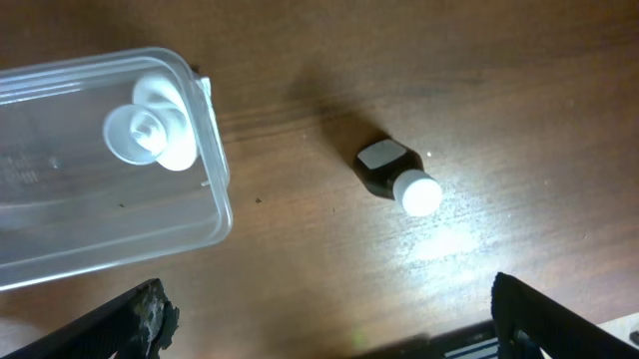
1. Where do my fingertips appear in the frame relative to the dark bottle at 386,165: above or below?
below
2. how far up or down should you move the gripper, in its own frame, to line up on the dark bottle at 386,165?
down: 2.9 cm
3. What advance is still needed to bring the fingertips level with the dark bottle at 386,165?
17.4 cm
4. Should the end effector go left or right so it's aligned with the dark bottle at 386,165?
right
